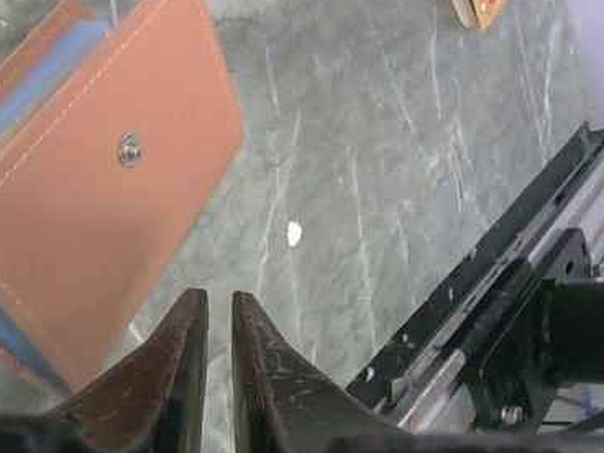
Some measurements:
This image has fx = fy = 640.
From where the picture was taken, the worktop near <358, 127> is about 0.317 m away.
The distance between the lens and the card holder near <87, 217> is 0.160 m.
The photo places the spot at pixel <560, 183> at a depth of 0.515 m.
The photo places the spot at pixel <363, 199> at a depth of 0.312 m.
